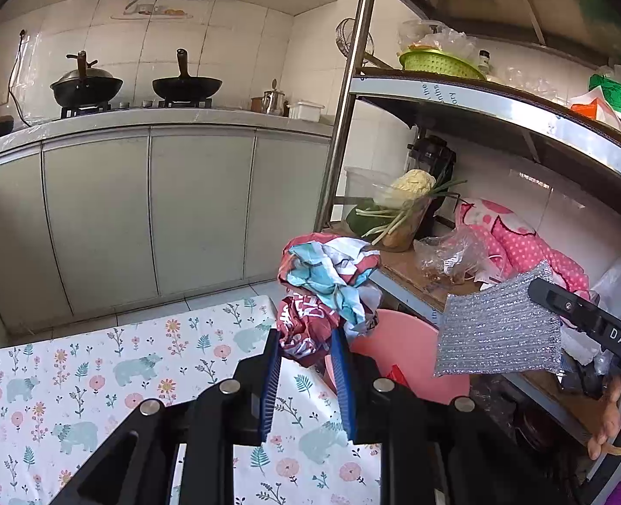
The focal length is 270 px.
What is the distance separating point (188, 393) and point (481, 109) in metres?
0.57

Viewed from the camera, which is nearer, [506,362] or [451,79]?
[506,362]

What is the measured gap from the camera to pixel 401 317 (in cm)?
42.7

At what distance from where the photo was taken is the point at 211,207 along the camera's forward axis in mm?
945

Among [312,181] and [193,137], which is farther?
[312,181]

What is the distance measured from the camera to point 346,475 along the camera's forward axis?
0.19 metres

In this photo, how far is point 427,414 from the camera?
0.06m

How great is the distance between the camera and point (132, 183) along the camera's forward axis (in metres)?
0.72

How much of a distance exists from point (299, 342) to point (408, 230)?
535mm

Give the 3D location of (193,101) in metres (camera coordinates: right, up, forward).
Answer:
(-0.486, 0.648, 0.920)

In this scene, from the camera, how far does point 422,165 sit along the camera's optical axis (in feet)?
2.16

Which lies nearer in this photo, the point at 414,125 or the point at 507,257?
the point at 507,257

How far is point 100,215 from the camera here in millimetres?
683

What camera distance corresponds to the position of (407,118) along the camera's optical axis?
2.277ft

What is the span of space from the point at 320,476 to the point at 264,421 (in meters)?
0.20

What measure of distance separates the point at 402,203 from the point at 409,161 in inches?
10.55

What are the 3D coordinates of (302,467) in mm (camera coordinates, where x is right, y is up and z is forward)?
(-7, -202, 192)

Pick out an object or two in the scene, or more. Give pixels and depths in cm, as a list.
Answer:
- sheet (500, 326): 17.4 cm
- floral cloth (93, 391): 19.4 cm
- bucket (401, 343): 44.0 cm
